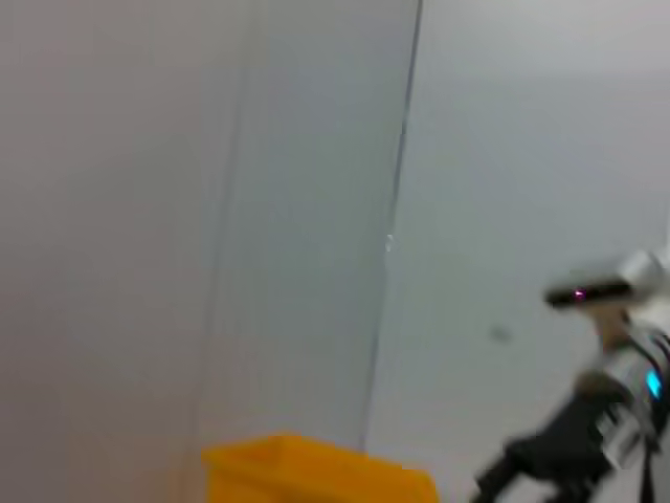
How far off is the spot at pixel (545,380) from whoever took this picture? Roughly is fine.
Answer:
Around 36 in.
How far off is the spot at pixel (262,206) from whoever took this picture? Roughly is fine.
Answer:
Around 30 in.
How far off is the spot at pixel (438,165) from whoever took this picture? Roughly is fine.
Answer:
Around 40 in.
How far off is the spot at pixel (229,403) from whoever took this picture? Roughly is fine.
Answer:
Around 29 in.
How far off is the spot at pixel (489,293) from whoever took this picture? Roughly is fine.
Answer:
Around 38 in.
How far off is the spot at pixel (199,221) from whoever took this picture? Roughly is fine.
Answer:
Around 26 in.
